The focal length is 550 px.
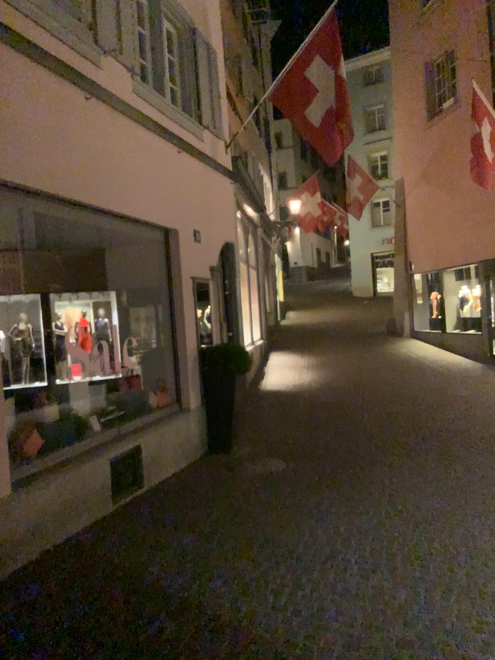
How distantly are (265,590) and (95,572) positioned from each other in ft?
3.70

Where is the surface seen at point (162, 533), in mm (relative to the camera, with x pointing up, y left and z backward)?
(-1631, 649, -4277)

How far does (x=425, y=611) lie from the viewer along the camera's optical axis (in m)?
3.29

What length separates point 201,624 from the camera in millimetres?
3061

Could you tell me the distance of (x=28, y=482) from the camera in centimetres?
390

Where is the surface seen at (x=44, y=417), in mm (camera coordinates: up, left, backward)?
(-785, 1677, -4578)

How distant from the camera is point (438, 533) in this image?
174 inches

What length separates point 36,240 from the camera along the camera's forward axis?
4.68 meters

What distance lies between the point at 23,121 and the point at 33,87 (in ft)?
1.03

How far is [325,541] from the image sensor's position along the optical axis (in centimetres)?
420

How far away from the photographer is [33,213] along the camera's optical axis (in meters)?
4.39

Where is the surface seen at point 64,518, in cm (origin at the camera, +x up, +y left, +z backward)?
(-149, 139, -423)

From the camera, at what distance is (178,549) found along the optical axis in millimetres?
4016

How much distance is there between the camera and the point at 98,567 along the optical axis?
3.71 m
